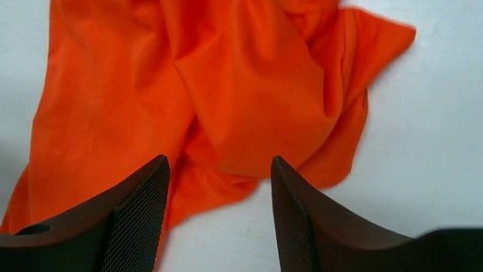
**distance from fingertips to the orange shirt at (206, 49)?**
roughly 149 mm

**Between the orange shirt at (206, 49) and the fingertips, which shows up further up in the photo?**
the orange shirt at (206, 49)

